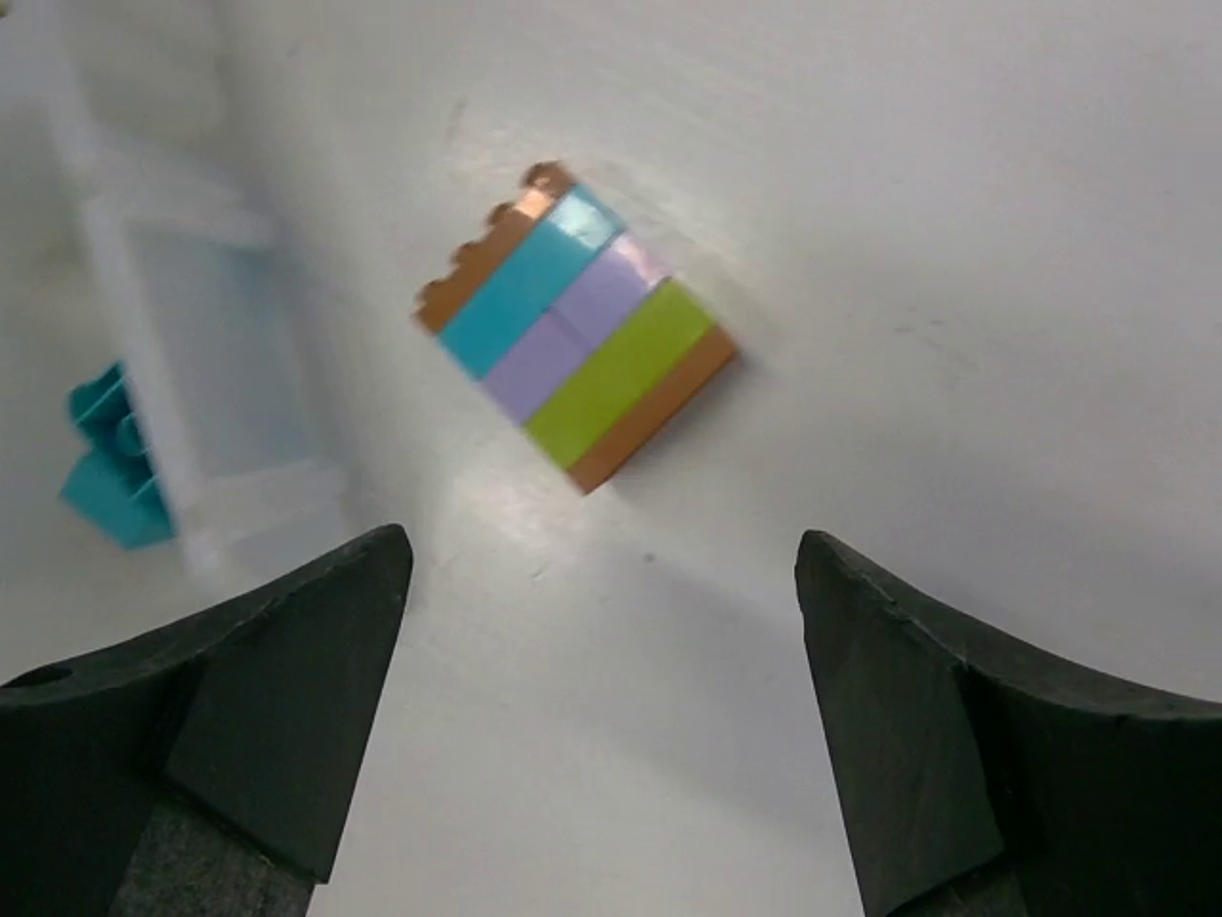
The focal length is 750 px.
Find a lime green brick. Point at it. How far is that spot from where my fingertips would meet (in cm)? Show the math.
Where the fingertips would meet: pixel (598, 548), depth ≈ 14.9 cm
Lime green brick: pixel (663, 329), depth ≈ 20.5 cm
Ahead = object depth − fingertip depth = 20.5 − 14.9 = 5.6 cm
Right of the fingertips ≈ 1.6 cm
Down from the fingertips ≈ -5.2 cm
Distance = √(ahead² + right² + down²) = √(5.6² + 1.6² + (-5.2)²) = 7.8 cm
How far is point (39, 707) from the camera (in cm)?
6.2
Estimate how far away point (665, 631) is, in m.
0.26
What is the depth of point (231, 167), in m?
0.24
